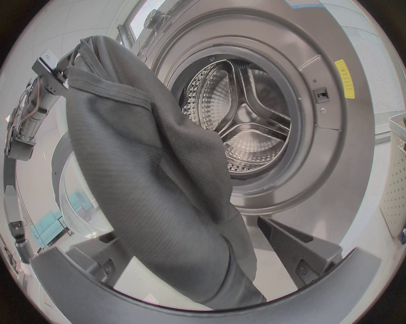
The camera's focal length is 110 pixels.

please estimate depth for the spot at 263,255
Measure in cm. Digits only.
29.2
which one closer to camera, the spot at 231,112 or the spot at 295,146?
spot at 295,146
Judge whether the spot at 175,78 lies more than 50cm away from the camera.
No.
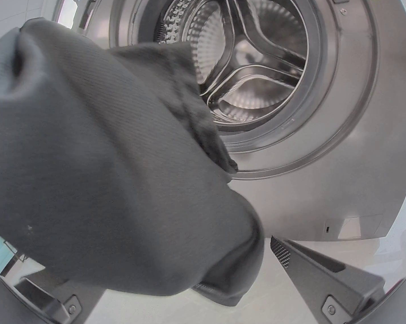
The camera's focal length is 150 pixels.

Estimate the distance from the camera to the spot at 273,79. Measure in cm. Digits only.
39.0
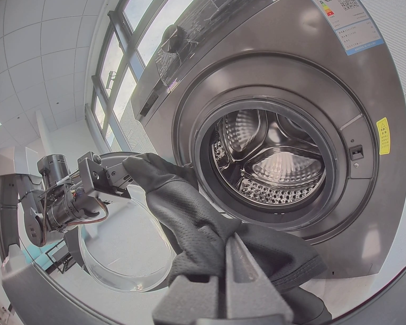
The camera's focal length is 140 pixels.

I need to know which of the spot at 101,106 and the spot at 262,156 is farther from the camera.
spot at 101,106
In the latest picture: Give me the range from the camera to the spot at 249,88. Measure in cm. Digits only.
19.8
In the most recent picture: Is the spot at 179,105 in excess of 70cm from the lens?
No.
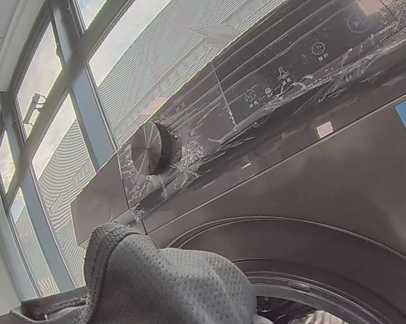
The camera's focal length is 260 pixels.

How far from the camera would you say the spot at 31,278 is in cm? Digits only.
298.2
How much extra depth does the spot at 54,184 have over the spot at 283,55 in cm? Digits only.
203.3
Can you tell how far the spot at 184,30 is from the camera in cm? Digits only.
125.2
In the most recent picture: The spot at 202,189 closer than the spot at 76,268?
Yes.
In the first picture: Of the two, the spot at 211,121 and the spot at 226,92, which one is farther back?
spot at 211,121
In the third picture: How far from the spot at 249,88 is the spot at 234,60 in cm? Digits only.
5.2
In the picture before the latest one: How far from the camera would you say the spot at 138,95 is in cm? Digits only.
37.3
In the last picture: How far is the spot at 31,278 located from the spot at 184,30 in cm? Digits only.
351.0
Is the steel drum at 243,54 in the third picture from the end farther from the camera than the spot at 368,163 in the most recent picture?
Yes.
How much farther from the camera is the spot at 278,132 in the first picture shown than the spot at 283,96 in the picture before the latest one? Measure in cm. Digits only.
21.0
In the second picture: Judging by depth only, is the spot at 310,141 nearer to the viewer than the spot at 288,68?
Yes.
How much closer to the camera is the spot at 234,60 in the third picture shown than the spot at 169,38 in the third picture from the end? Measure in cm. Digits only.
8.7
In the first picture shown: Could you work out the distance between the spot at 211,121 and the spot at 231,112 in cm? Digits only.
12.7
